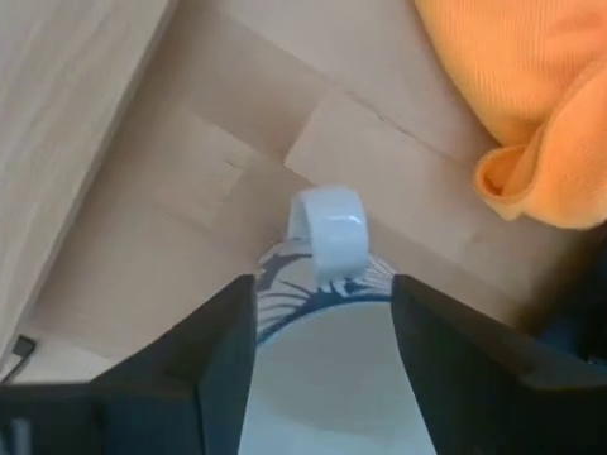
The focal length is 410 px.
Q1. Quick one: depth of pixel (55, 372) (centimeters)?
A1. 22.6 cm.

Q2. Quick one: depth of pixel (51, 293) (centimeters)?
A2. 21.4 cm.

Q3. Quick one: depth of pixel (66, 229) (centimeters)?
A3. 16.8 cm.

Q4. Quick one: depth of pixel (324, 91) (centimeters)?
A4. 20.5 cm.

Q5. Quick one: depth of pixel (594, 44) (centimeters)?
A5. 18.8 cm.

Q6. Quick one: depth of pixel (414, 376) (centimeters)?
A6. 9.3 cm.

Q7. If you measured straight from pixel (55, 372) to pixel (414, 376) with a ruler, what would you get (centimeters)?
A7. ~21.7 cm

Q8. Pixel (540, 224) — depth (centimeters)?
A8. The depth is 23.9 cm.

